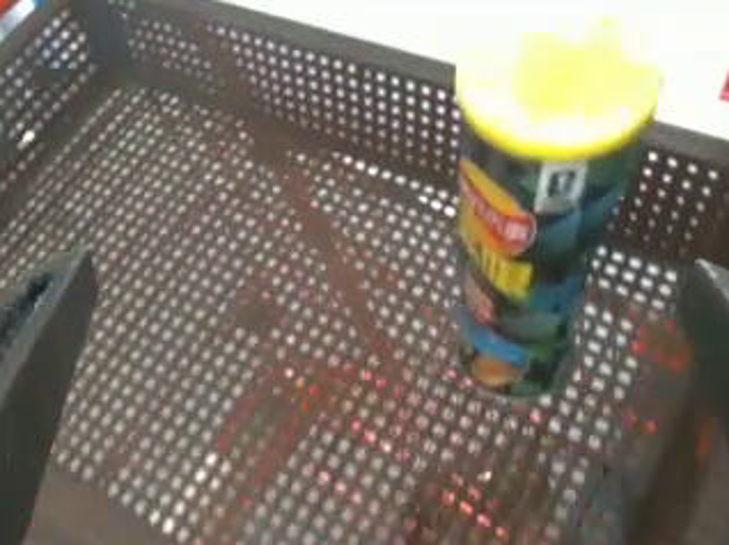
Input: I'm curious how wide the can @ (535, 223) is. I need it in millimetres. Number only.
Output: 62
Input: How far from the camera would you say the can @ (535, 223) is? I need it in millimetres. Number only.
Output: 291
